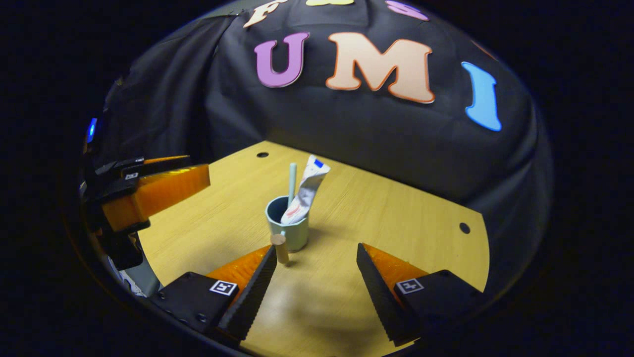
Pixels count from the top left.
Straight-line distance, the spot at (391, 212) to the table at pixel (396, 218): 2.4cm.
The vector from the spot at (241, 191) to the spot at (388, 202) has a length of 43.0cm.
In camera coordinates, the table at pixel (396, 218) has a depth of 35.7cm.
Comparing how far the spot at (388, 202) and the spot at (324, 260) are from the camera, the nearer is the spot at (324, 260).
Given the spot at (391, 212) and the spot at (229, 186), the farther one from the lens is the spot at (229, 186).
